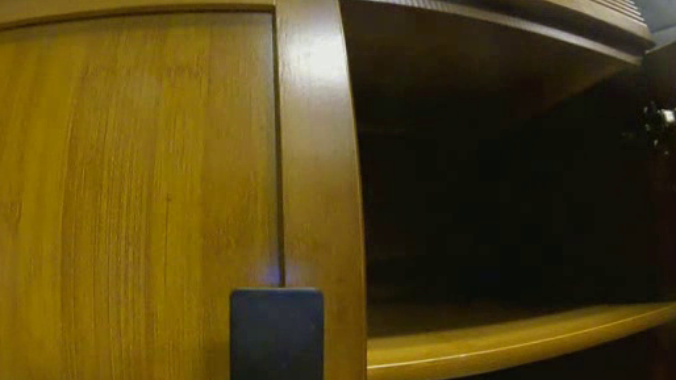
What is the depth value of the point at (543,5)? The camera is 23 cm from the point at (543,5).
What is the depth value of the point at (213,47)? The camera is 17 cm from the point at (213,47).
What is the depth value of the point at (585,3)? The camera is 24 cm from the point at (585,3).
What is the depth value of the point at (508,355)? The camera is 18 cm from the point at (508,355).
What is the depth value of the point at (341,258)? The camera is 16 cm from the point at (341,258).
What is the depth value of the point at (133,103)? The camera is 16 cm from the point at (133,103).
